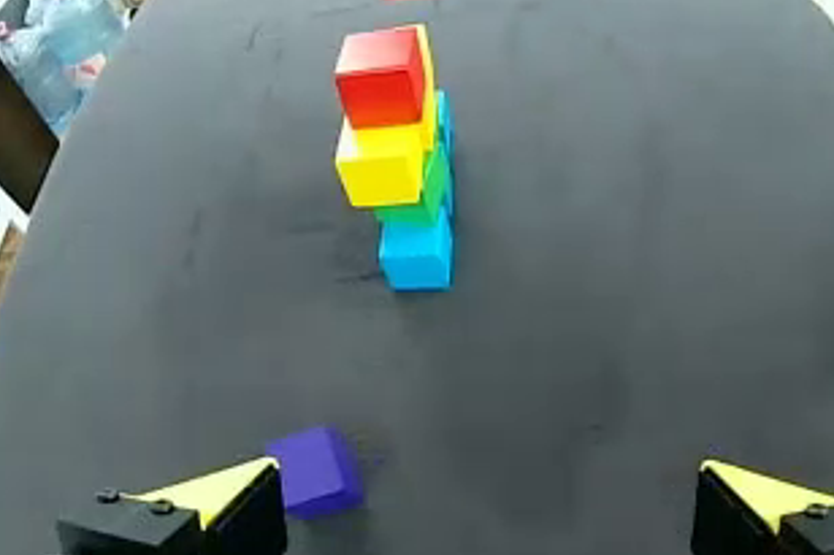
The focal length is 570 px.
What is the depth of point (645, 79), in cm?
36.6
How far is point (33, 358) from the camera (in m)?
0.284
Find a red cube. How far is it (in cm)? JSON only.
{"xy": [380, 71], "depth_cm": 20.6}
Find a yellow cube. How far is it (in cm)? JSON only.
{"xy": [380, 161], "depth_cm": 22.3}
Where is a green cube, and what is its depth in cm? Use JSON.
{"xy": [396, 215], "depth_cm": 26.4}
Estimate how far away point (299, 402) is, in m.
0.261
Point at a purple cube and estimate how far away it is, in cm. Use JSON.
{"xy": [318, 472], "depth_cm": 21.3}
